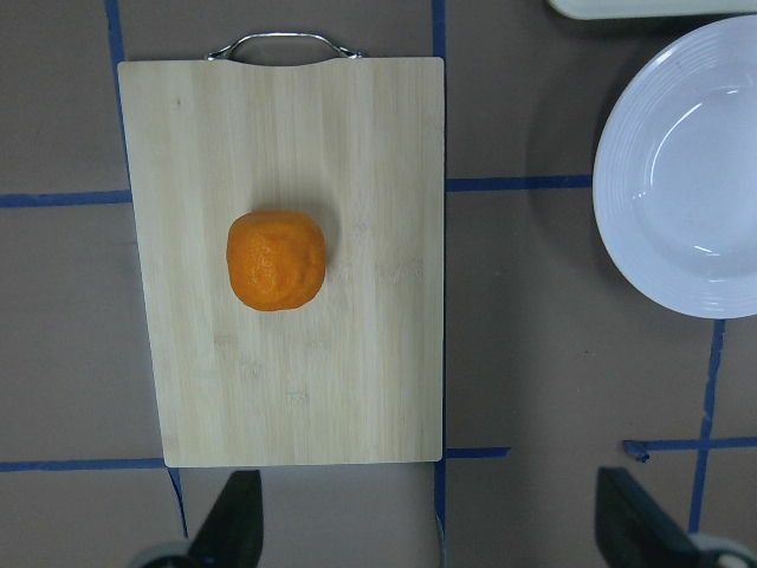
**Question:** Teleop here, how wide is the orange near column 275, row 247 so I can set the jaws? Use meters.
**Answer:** 0.067 meters

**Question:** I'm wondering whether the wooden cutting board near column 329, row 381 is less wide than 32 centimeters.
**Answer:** Yes

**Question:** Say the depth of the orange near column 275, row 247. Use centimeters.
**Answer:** 37.0 centimeters

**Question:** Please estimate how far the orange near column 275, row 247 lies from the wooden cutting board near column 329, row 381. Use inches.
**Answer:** 5.7 inches

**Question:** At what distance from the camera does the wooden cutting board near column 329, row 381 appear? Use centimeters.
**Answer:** 46.5 centimeters

